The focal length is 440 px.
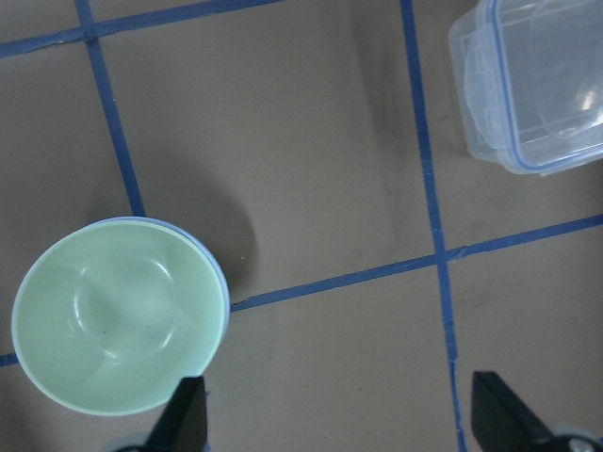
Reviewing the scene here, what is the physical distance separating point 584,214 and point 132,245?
1.301 ft

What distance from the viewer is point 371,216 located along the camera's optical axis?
0.380 m

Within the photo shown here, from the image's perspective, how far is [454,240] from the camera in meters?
0.392

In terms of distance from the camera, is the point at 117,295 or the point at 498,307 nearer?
the point at 117,295

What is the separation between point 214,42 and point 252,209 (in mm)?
134

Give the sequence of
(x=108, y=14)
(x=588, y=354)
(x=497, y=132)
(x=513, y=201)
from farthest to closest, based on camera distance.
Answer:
1. (x=588, y=354)
2. (x=513, y=201)
3. (x=108, y=14)
4. (x=497, y=132)

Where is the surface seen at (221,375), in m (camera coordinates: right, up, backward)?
(-0.074, -0.136, -0.398)

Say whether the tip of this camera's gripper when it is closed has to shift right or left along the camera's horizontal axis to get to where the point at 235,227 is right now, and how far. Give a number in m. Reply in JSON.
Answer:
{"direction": "left", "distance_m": 0.070}

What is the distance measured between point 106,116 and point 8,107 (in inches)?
2.87

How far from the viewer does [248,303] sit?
386 mm

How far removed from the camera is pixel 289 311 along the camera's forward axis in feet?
1.282

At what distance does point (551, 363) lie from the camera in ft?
1.400

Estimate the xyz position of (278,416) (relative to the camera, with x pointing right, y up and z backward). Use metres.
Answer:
(-0.023, -0.179, -0.411)

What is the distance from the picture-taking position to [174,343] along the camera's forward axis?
35.8 cm

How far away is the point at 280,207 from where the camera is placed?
37.1cm

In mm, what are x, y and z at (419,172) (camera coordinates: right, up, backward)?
(100, 46, -376)

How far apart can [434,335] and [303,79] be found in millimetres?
258

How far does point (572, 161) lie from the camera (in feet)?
1.007

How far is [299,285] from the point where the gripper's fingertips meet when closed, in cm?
22.7

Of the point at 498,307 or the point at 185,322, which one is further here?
the point at 498,307

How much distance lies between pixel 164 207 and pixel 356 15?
0.219 m

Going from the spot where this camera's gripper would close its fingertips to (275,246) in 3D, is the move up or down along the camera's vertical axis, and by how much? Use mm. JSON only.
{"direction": "up", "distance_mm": 40}

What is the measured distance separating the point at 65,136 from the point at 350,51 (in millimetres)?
234

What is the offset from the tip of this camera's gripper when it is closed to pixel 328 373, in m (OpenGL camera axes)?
(0.011, -0.079, -0.246)

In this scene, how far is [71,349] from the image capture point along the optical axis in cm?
33.1

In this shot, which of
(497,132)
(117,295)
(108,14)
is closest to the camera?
(497,132)

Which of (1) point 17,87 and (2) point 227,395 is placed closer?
(1) point 17,87
